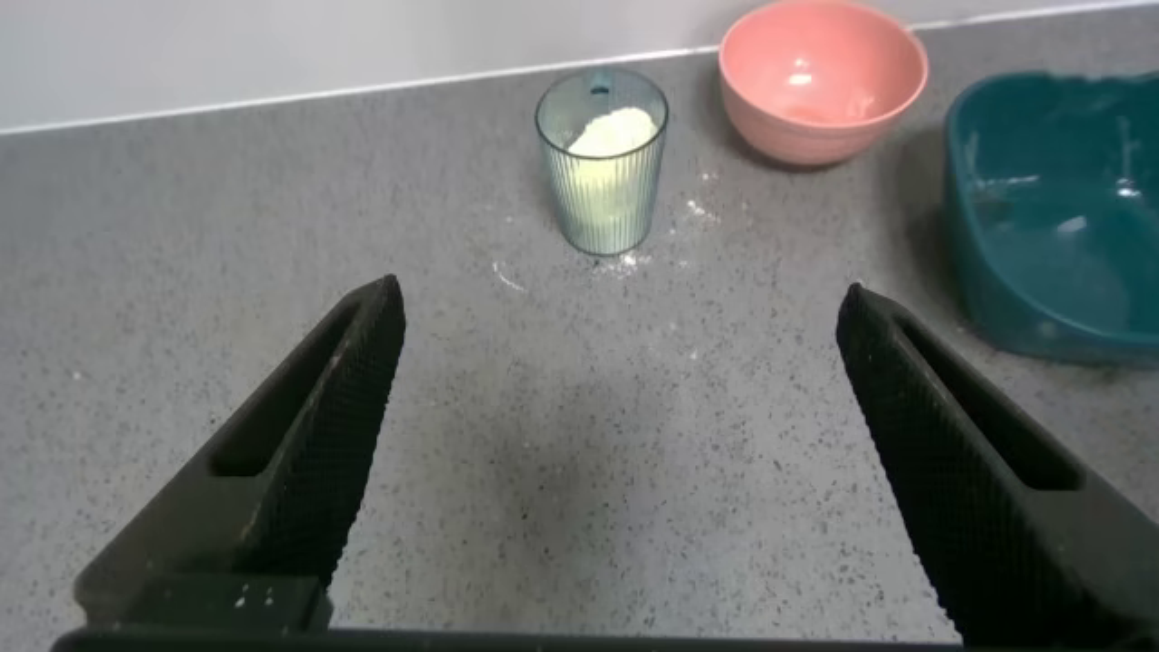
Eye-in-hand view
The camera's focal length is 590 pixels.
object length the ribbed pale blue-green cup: 12.6cm
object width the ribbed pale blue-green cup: 7.2cm
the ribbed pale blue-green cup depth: 36.8cm
